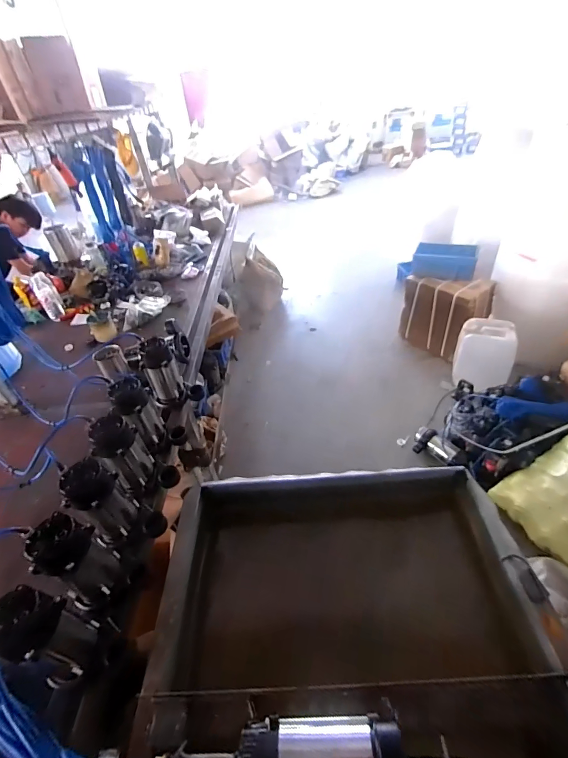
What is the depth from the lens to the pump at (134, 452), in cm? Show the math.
Edge pixels: (96, 419), (167, 489)
True size parallel to the image plane ≈ 25.3 cm
Apparent size = √((167 − 96)² + (489 − 419)²) = 100 px
Focal length ≈ 360 px
Depth = focal length × true size ÷ apparent size = 360 × 25.3 ÷ 100 = 91.1 cm
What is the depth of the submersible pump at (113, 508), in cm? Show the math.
Edge pixels: (67, 467), (154, 539)
True size parallel to the image plane ≈ 25.2 cm
Apparent size = √((154 − 67)² + (539 − 467)²) = 113 px
Depth = focal length × true size ÷ apparent size = 360 × 25.2 ÷ 113 = 80.3 cm
